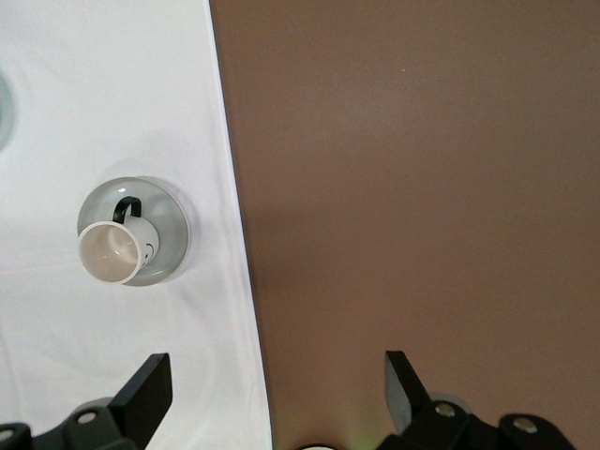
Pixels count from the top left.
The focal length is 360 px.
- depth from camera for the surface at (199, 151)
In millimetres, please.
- 585 mm.
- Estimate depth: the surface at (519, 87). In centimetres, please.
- 56.0 cm.
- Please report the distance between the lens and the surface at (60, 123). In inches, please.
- 22.8 in.
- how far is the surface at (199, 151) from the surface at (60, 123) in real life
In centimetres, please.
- 22.8 cm.
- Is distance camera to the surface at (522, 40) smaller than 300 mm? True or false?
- False.
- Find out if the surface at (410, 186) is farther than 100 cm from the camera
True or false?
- False.
